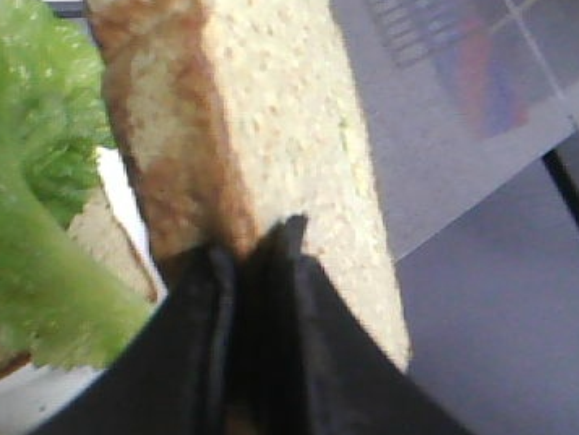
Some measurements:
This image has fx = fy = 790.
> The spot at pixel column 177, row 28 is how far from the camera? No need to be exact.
Roughly 12 cm from the viewpoint.
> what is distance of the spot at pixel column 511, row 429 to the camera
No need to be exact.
The spot at pixel column 511, row 429 sits about 116 cm away.
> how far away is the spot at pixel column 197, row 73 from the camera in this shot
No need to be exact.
Approximately 12 cm.
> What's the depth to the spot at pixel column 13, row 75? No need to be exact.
It's about 30 cm away.
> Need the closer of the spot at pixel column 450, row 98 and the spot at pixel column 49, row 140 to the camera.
Going with the spot at pixel column 49, row 140.
